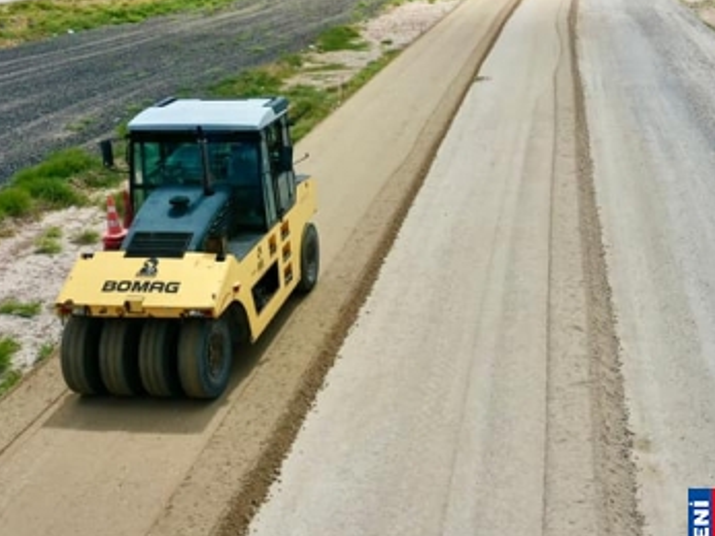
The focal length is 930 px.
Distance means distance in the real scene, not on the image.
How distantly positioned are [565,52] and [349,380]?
881 inches

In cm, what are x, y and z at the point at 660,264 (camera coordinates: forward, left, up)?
(1295, -434, 4)

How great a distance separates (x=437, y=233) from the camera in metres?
14.6

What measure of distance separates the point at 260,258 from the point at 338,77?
1838cm

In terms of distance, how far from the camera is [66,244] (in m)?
15.1

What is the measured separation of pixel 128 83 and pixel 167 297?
2065 cm

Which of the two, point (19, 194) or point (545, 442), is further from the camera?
point (19, 194)

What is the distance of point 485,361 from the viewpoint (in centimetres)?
1048

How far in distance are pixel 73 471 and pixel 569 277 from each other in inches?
275

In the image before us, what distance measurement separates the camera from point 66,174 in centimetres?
1833

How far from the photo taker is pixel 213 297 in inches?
359

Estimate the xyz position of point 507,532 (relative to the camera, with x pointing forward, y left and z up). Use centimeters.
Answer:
(758, -124, -219)

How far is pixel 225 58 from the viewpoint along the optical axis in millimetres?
31956

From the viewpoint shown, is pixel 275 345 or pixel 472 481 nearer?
pixel 472 481

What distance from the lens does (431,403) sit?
9672 millimetres

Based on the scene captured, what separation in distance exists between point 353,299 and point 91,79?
19.8 metres

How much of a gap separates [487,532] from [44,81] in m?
25.2

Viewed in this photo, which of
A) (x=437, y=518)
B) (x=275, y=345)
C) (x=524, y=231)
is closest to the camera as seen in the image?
(x=437, y=518)

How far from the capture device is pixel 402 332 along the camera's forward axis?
11.3 metres

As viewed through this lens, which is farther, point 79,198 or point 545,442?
point 79,198

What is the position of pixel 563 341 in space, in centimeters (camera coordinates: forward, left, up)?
(1087, -246, -87)

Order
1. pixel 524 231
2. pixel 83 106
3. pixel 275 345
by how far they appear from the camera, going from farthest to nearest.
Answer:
pixel 83 106 > pixel 524 231 > pixel 275 345

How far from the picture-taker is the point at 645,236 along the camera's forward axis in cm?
1406
